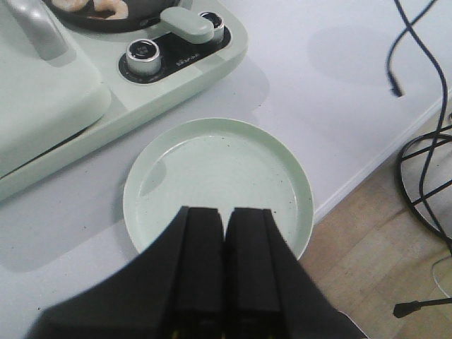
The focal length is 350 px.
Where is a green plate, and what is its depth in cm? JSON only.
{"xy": [222, 164], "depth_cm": 37.6}
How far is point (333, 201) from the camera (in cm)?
37.8
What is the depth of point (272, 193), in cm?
36.5
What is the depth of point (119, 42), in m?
0.374
